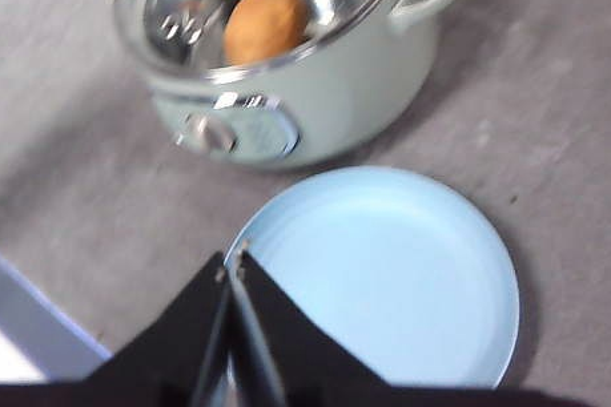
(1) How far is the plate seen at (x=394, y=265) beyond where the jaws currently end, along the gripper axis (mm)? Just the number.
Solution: 249
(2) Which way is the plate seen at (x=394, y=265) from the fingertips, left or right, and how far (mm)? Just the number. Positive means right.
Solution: 115
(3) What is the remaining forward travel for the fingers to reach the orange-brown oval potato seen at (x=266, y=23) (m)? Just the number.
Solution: 0.358
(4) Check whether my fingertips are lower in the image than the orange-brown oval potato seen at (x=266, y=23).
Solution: yes
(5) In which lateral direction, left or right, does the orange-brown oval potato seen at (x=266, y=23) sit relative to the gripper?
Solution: right
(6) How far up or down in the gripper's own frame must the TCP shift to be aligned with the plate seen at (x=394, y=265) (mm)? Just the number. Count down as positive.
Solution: 156
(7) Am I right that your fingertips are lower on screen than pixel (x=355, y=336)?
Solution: no
